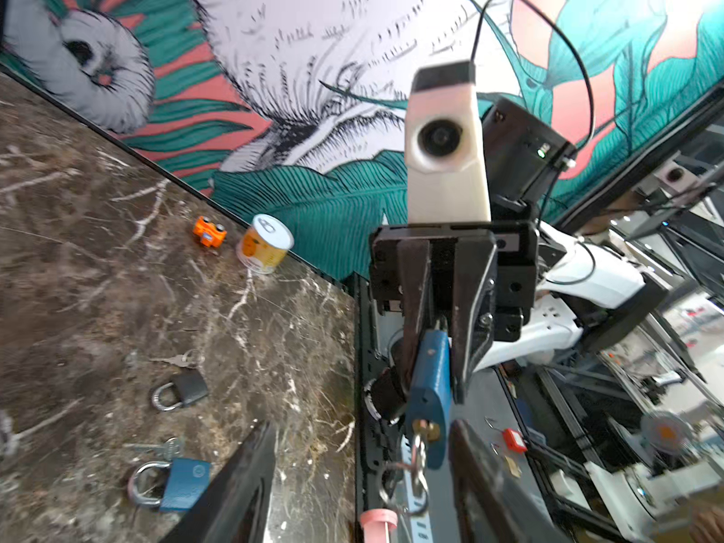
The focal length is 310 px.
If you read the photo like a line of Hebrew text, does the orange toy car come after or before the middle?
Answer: after
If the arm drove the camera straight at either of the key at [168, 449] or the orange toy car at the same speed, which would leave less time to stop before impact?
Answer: the key
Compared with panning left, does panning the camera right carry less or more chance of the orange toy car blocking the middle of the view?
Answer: less
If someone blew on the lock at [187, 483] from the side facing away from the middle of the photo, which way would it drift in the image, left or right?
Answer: right
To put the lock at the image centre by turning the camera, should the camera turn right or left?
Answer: left
